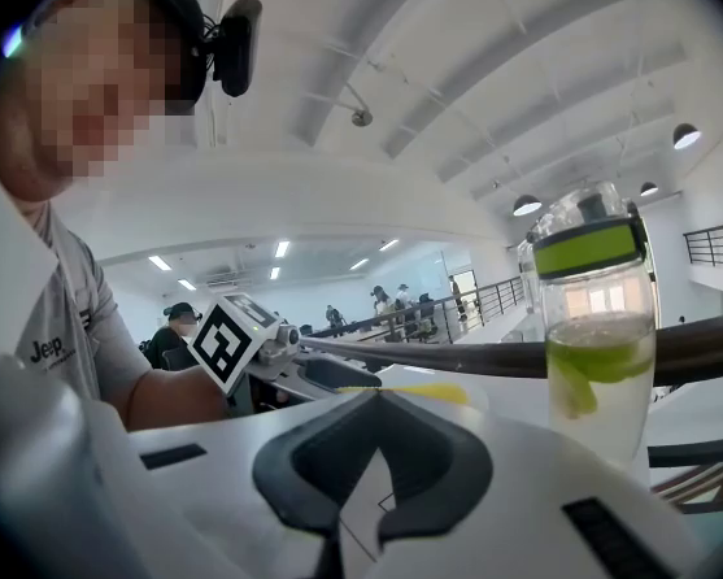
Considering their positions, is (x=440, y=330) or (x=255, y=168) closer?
(x=255, y=168)

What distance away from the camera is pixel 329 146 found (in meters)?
2.522

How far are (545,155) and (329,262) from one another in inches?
258.02

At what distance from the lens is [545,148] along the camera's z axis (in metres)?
2.502

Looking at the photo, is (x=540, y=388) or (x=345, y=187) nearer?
(x=540, y=388)

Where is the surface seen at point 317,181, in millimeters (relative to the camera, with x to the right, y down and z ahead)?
(-621, -1464, 2470)

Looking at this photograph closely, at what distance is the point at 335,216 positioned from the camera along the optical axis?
2515 millimetres

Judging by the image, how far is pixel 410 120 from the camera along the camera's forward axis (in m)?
2.394

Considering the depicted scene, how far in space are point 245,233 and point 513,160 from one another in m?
5.044

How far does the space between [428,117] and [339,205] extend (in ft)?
6.275

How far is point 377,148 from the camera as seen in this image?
291.6 cm

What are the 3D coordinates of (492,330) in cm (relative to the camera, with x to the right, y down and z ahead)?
(288.9, 92.0, 374.5)

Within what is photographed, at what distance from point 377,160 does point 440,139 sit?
120.8 centimetres

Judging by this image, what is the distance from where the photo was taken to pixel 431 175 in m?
3.681

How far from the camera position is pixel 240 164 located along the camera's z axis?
199.9cm

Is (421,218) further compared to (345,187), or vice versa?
(421,218)

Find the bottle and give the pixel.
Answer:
(597, 340)

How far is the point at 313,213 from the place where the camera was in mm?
2377
